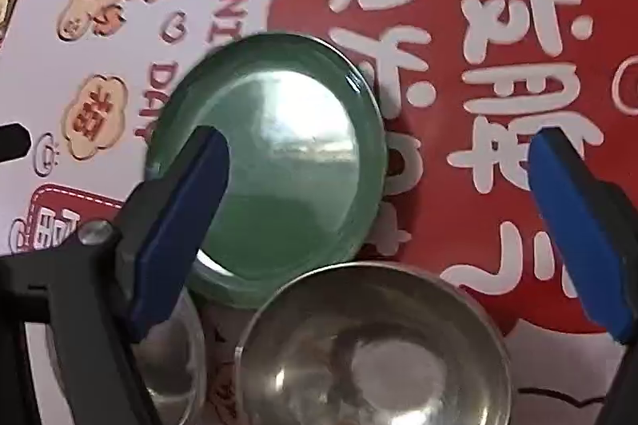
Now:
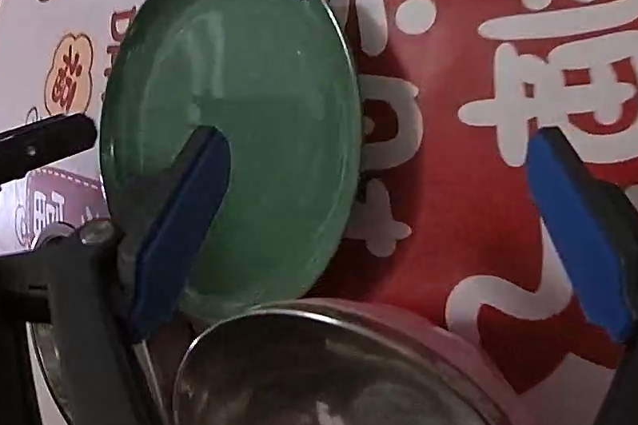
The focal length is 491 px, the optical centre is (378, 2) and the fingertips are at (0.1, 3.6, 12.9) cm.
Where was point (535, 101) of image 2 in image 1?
[498, 153]
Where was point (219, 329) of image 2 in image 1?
[294, 286]
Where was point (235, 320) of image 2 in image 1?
[309, 277]
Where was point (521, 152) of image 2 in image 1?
[488, 184]
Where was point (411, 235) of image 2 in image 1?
[410, 239]
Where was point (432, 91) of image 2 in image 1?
[430, 144]
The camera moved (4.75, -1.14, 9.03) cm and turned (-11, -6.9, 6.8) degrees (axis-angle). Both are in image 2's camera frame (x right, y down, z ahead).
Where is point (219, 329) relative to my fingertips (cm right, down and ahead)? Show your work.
In image 1: (294, 286)
Lens distortion: too large to triangulate
Depth by eye: about 11.7 cm
Right of the camera: about -4.7 cm
Down from the camera: about 9.8 cm
From the fingertips = (right, down, depth) - fingertips = (-4.7, 9.8, 11.7) - (0.1, 3.6, 12.9) = (-4.8, 6.2, -1.2) cm
Between the fingers? no
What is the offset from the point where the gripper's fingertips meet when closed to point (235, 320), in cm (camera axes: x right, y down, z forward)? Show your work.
In image 1: (309, 277)
Lens distortion: too large to triangulate
Depth by eye: about 11.6 cm
Right of the camera: about -4.1 cm
Down from the camera: about 9.2 cm
From the fingertips = (right, down, depth) - fingertips = (-4.1, 9.2, 11.6) - (0.1, 3.6, 12.9) = (-4.2, 5.6, -1.3) cm
Between the fingers? no
